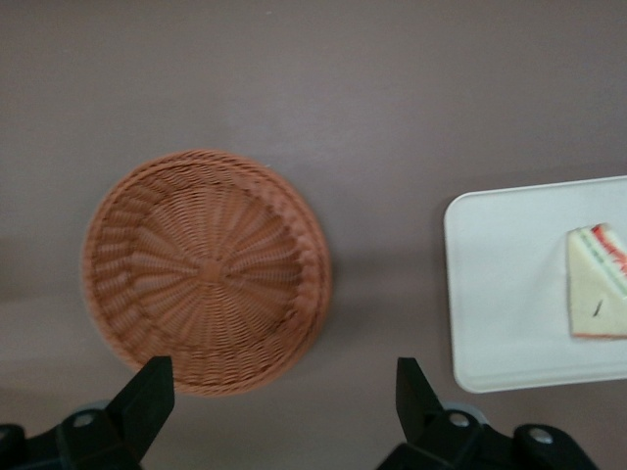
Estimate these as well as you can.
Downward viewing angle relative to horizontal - 84°
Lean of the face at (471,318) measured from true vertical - 90°
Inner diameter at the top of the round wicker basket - 0.274 metres
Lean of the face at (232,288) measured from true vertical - 88°
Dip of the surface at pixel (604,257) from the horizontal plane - 36°
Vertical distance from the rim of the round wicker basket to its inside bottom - 0.049 metres
